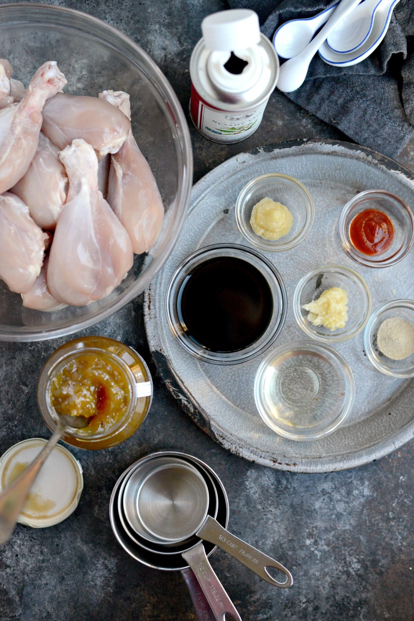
**Give the depth of the glass bowl of minced garlic at pixel (332, 304) relative to the camera. Use centimeters. Leave out the unit.**
48.1

**For the glass jar of plum jam, is its width over 20 centimetres?**
no

**How wide does the hand have to open to take the glass bowl of minced garlic at pixel (332, 304) in centimeters? Leave out the unit.**
6.2

**How far is the glass bowl of clear liquid at pixel (304, 390) from where the picture was taken in centimeters? Leave out the unit.**
51.0

**will need to grip the glass bowl of clear liquid at pixel (304, 390), how wide is it
Use centimeters. Leave out the unit.**
8.1

**gripper aperture needed for the small glass bowl at pixel (178, 290) in centimeters? Leave out the unit.**
9.5

